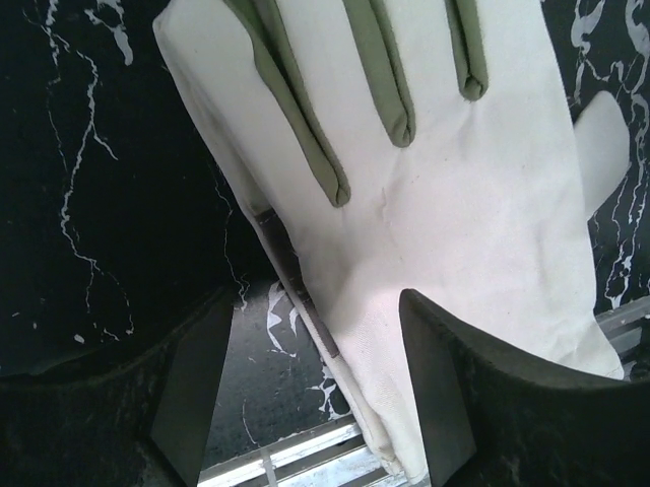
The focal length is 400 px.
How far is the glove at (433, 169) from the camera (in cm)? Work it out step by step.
Real size ≈ 14.3 cm
Edges: (269, 253), (564, 103)
Apparent size = √((564 - 269)² + (253 - 103)²) = 331 px
Depth = focal length · real size / apparent size = 400 · 14.3 / 331 = 17.3 cm
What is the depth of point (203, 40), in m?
0.118
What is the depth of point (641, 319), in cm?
29.5
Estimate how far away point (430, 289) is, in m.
0.183
